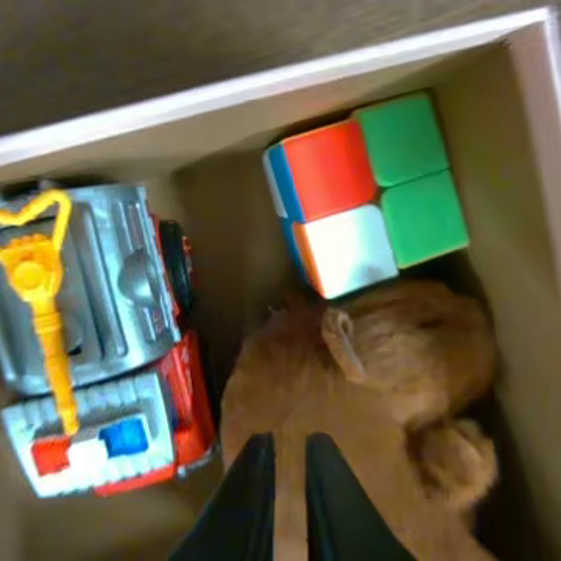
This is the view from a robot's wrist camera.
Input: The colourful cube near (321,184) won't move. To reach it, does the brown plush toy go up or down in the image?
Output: up
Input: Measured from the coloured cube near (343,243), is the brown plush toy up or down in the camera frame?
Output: down
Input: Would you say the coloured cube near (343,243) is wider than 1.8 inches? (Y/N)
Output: N
